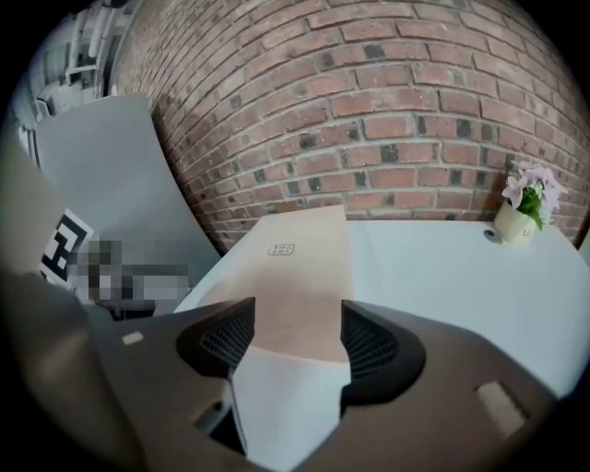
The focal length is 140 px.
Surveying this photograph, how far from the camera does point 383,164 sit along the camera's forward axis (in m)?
0.27

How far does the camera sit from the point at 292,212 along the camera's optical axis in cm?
36.8

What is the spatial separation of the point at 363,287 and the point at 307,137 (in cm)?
34.2

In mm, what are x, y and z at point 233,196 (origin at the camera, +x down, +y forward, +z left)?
(-136, 496, 244)

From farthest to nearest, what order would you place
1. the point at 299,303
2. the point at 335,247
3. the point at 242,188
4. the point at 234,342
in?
the point at 242,188 > the point at 335,247 > the point at 299,303 > the point at 234,342

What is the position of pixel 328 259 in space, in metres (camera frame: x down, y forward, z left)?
(0.040, 0.199, -0.046)

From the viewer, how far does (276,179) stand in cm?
39.2

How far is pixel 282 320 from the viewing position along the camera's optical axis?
0.14 metres

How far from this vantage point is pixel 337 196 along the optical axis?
1.172ft

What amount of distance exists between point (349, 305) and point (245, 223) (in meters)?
0.55

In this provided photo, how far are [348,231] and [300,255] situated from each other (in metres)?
0.18

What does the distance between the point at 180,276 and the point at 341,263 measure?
669 millimetres

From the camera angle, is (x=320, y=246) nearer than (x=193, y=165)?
Yes

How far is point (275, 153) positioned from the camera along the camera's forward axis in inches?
13.60

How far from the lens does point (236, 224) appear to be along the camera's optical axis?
0.59m

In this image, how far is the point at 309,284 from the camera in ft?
0.57

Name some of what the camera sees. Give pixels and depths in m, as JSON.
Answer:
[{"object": "folder", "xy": [300, 276], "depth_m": 0.188}]

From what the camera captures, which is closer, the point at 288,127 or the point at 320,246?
the point at 320,246
